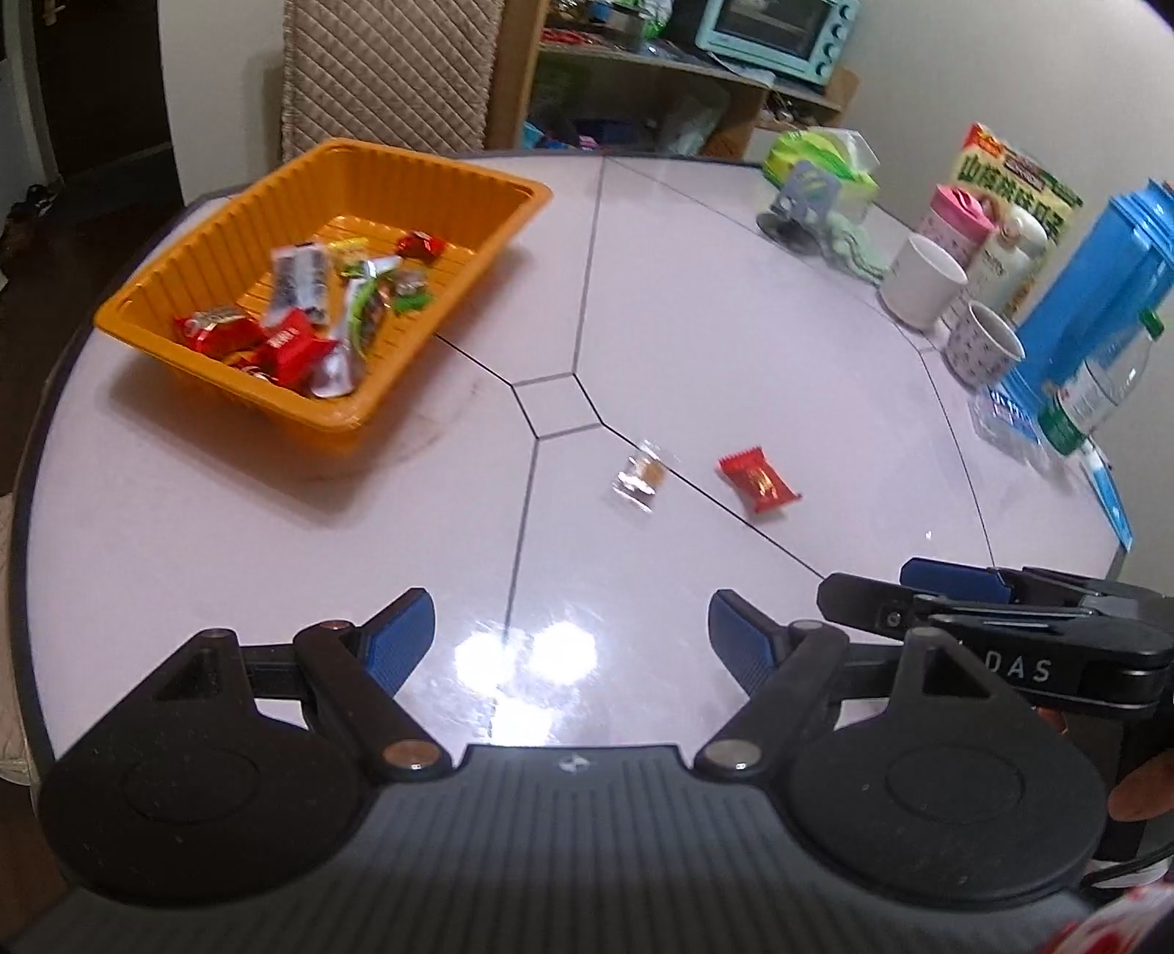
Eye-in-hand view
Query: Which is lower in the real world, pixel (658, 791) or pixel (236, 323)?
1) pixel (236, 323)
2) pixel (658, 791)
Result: 1
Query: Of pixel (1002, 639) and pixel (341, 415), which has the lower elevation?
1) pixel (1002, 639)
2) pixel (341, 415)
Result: 2
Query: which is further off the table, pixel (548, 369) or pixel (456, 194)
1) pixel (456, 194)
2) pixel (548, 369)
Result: 1
